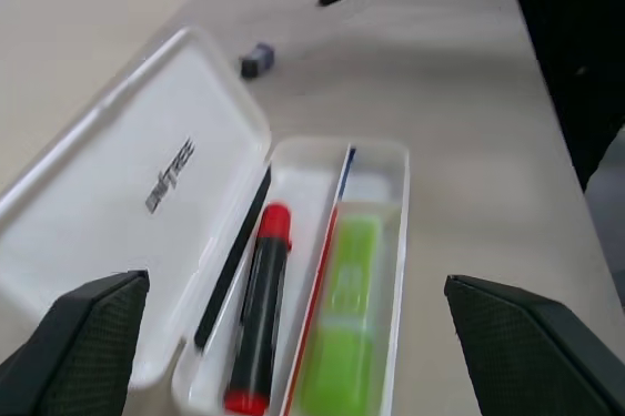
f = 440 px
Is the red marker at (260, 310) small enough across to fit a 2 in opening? Yes
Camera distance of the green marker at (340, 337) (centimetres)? 18.9 cm
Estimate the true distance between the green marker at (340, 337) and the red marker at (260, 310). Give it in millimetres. 38 mm
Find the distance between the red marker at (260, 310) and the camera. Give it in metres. 0.201 m
